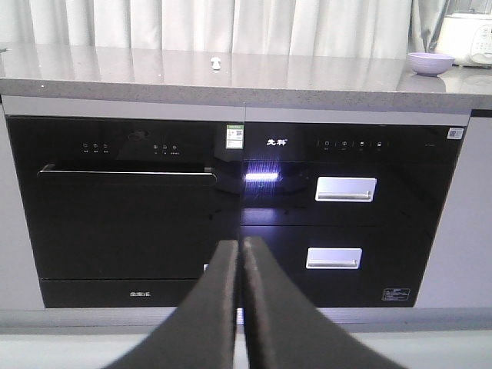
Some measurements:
Query: Can you estimate how wide the black oven near (131, 200) actually is?
Result: 22.6 inches
